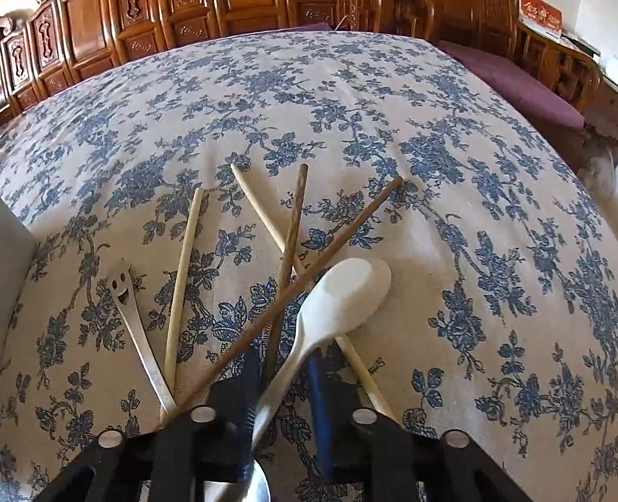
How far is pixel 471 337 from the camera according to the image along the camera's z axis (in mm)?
133

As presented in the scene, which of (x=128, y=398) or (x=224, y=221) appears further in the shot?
(x=224, y=221)

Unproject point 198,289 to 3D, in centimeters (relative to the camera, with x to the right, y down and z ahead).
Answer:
(-5.8, 2.0, 15.1)

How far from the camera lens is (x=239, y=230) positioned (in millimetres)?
175

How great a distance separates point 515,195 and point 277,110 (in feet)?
0.726

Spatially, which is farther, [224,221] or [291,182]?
[291,182]

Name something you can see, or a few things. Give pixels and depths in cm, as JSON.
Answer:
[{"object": "metal spoon", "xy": [121, 289], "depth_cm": 15.0}]

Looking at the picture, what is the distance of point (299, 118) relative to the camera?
0.254 m

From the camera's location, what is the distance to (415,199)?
18.9 cm

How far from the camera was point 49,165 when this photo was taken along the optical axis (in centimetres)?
25.4

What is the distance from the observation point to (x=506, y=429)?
0.341 feet

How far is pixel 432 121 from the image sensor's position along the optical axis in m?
0.259

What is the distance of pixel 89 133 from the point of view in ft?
0.927

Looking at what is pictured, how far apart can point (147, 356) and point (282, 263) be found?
0.278 ft

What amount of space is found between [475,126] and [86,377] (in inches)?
14.94

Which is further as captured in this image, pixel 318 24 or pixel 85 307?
pixel 318 24

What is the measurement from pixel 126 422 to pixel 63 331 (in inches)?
2.96

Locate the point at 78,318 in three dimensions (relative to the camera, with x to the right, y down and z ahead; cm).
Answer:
(-13.7, 3.7, 13.9)
